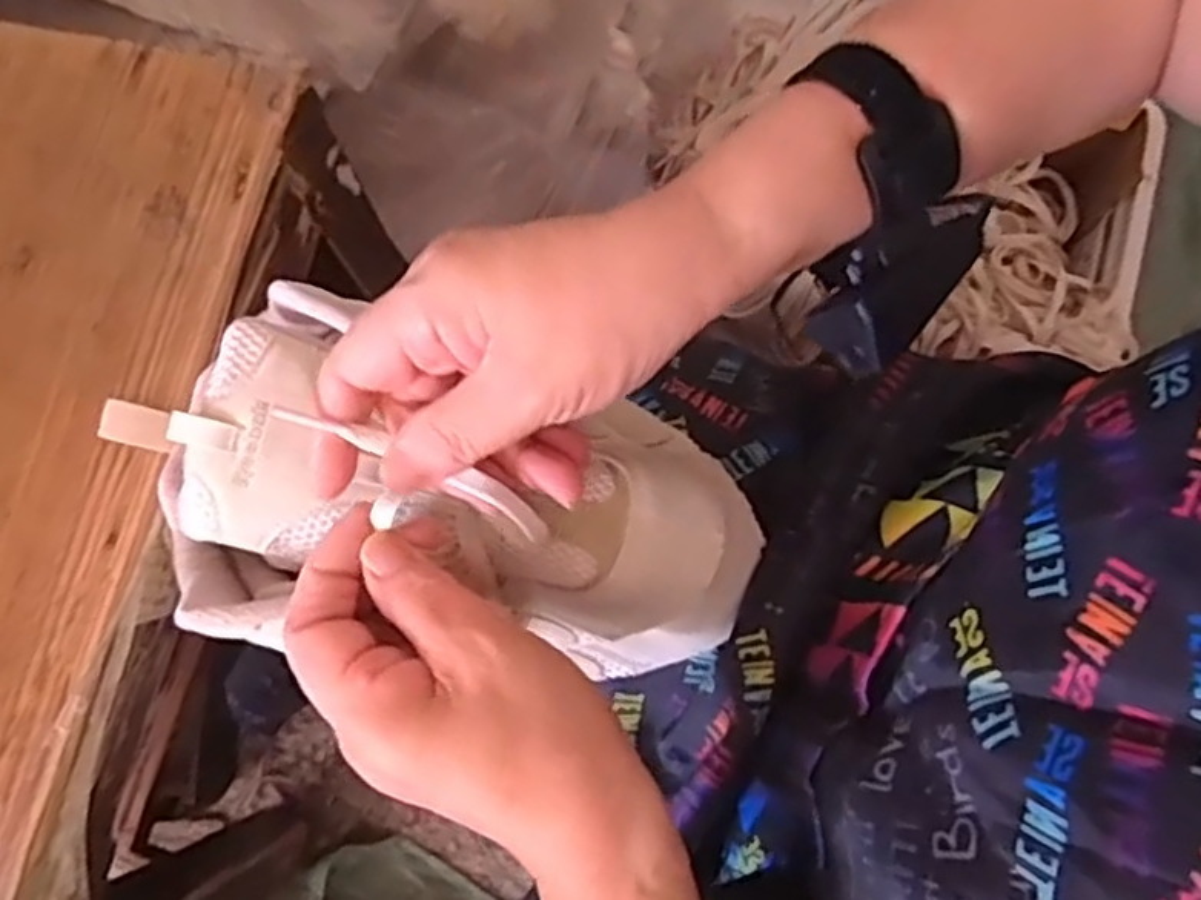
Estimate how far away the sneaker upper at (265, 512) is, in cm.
36.1
